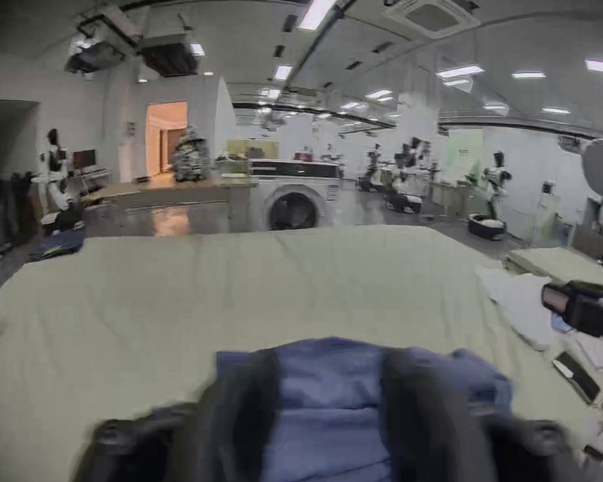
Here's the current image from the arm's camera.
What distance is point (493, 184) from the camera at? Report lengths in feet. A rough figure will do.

9ft

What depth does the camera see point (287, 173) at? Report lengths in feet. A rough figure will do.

5ft

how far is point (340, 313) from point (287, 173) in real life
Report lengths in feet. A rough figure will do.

4ft

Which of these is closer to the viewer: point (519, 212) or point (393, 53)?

Point (519, 212)

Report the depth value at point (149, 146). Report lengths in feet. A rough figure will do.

17ft

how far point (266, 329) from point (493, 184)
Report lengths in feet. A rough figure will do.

13ft

